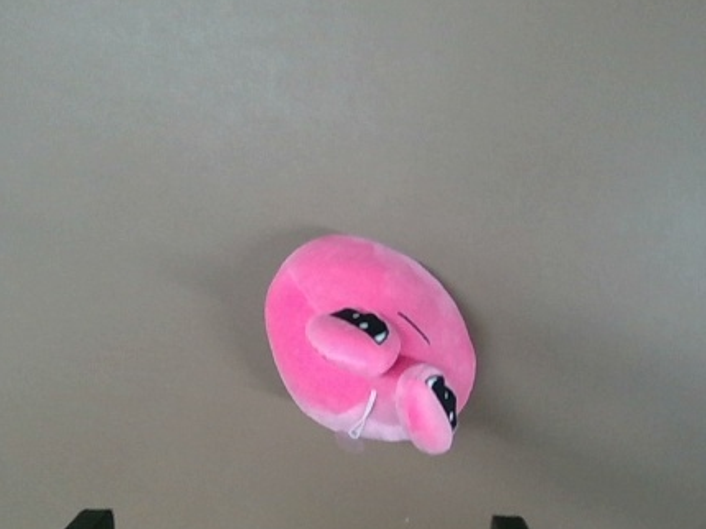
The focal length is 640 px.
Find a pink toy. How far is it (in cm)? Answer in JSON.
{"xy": [368, 339], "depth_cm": 40.9}
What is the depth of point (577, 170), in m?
0.534
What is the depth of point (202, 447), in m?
0.618
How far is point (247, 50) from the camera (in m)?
0.538
